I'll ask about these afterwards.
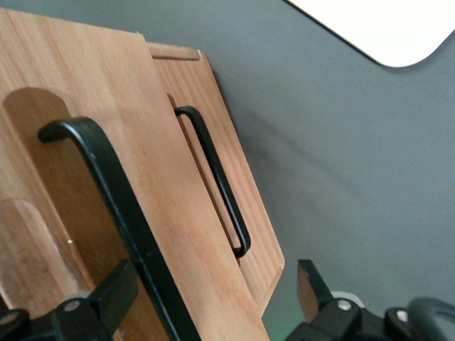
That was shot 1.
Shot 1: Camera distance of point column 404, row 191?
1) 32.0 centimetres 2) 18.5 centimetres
1
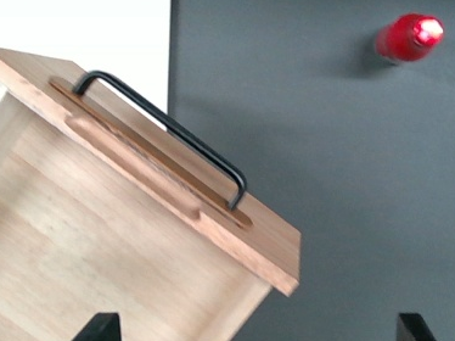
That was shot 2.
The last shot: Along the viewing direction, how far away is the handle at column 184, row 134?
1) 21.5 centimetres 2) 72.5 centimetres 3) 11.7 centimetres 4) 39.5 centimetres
4
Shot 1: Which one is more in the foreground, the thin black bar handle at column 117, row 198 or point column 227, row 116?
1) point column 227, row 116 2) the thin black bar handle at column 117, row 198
2
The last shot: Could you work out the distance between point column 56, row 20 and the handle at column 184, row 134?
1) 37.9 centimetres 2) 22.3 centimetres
1
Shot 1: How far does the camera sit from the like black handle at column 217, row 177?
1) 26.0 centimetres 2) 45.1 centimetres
1
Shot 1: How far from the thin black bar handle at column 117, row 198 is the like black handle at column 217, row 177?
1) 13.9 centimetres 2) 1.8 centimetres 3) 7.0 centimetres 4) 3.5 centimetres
1
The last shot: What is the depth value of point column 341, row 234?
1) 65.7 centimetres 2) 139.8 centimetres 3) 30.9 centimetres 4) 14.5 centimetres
1
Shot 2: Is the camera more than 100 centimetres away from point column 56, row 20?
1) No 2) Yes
1
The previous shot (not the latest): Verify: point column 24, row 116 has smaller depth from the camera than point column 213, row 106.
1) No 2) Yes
2
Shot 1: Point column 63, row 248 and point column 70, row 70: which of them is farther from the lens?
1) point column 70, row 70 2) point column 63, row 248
1
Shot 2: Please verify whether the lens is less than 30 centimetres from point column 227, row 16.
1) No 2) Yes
1
